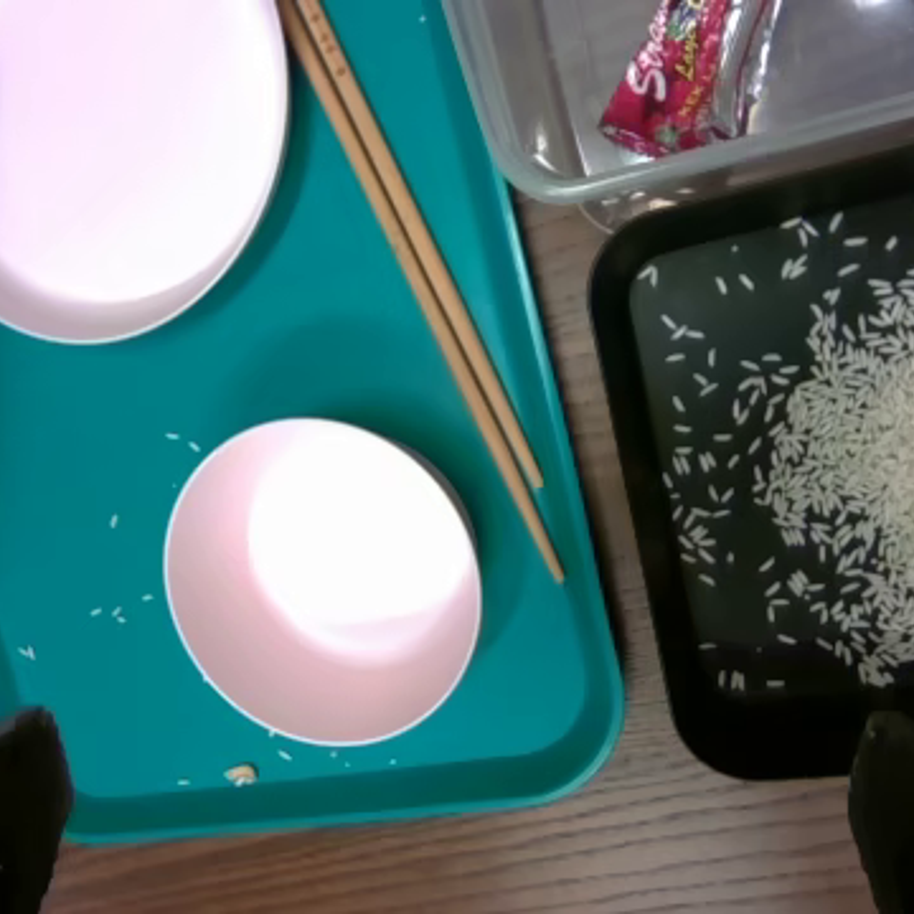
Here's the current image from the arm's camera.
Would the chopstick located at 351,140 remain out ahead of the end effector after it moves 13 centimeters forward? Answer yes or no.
Yes.
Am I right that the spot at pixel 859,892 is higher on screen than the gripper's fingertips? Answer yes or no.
No.
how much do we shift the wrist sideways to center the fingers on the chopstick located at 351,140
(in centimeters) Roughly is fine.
4 centimeters left.
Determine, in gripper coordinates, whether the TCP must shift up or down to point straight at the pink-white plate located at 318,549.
Down.
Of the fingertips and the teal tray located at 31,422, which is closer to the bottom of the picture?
The fingertips.
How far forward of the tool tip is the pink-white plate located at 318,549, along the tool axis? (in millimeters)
Approximately 216 millimeters.
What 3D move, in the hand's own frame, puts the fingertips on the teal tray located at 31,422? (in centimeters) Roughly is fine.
19 centimeters left, 7 centimeters down, 26 centimeters forward.
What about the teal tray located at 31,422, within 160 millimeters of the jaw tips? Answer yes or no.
No.
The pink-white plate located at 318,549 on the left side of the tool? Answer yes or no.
Yes.
